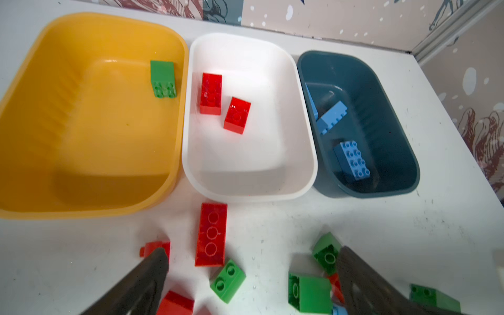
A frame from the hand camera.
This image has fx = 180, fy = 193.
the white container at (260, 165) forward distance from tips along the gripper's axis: 17.6 cm
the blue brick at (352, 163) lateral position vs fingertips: Right: 17.0 cm
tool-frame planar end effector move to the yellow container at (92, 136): Left: 20.9 cm, up: 0.2 cm
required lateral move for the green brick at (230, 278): Left
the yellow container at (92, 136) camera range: 23.5 cm
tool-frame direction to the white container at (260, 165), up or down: Down
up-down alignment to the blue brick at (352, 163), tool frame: Down: 5.6 cm
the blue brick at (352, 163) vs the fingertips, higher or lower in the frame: Higher
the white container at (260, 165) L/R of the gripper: Right
